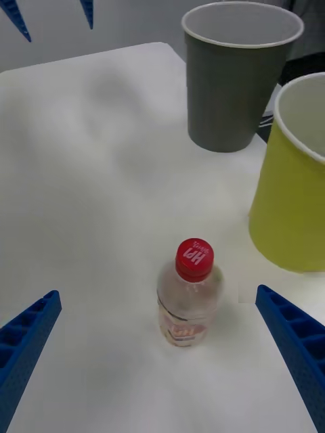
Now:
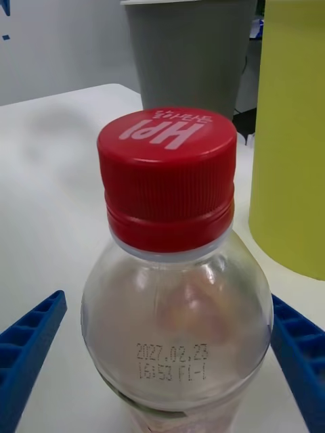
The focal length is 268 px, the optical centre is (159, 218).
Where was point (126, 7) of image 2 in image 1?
[186, 33]
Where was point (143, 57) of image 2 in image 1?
[194, 73]
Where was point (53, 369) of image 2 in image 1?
[117, 294]
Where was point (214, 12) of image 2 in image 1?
[255, 56]
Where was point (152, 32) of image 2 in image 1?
[203, 59]
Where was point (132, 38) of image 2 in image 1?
[187, 54]
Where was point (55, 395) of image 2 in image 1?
[119, 307]
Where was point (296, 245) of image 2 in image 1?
[271, 246]
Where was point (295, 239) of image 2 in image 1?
[271, 243]
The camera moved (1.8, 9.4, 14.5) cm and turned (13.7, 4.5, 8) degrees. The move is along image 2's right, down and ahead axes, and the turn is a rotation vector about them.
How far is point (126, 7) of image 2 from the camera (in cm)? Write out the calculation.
Match in image 1: (186, 33)
Lens distortion: too large to triangulate
Depth ~ 36.7 cm
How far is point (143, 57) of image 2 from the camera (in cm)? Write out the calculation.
Match in image 1: (194, 73)
Lens distortion: small
Without the rotation = (194, 73) rotated by (-13.7, -4.5, -8) degrees = (156, 146)
Shift in y = 146 - 57 = 89 px
Pixels from centre = 146 - 218 = -72 px
Depth = (focal length * move down - pixels from centre * move ahead) / shift = (268 * 9.4 - (-72) * 14.5) / 89 = (2519.2 - (-1044)) / 89 = 3563.2 / 89 = 40.0 cm
